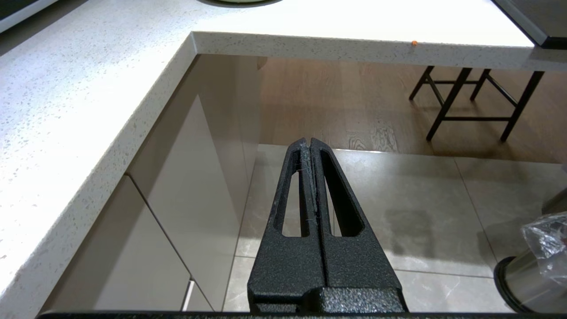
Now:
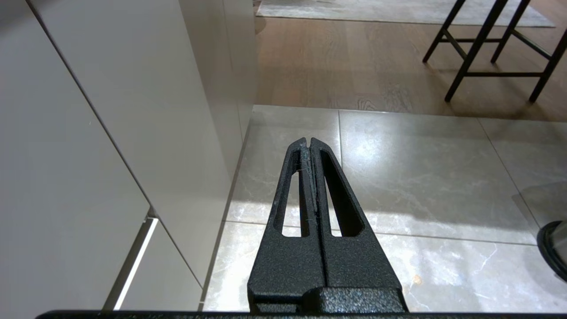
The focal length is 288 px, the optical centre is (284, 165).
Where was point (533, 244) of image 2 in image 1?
[490, 277]
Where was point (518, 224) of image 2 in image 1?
[479, 259]
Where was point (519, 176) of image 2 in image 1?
[485, 214]
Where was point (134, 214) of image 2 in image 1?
[184, 287]
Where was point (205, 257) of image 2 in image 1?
[221, 294]
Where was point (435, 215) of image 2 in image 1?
[411, 251]
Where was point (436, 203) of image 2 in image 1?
[412, 239]
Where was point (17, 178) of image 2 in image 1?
[141, 297]
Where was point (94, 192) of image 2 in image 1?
[167, 285]
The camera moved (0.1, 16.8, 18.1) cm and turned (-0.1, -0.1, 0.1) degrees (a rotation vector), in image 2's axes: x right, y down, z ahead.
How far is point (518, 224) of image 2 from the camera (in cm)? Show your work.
Same point in image 1: (479, 259)
Lens distortion: small
Corrected for the turn = (479, 259) rotated by (0.1, 0.1, -0.1) degrees = (480, 258)
Shift in x = 480 - 518 = -38 px
Pixels from centre = 480 - 284 = 196 px
Depth = (focal length * move right - pixels from centre * move ahead) / shift = (288 * 0.1 - 196 * 18.1) / (-38) = (28.8 - 3547.6) / (-38) = -3518.8 / (-38) = 92.6 cm
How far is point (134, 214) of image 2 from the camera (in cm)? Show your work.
Same point in image 1: (184, 287)
Lens distortion: small
Corrected for the turn = (184, 287) rotated by (0.1, 0.1, -0.1) degrees = (185, 287)
Shift in y = 287 - 214 = 73 px
Pixels from centre = 287 - 165 = 122 px
Depth = (focal length * move down - pixels from centre * move ahead) / shift = (288 * 16.8 - 122 * 18.1) / 73 = (4838.4 - 2208.2) / 73 = 2630.2 / 73 = 36.0 cm
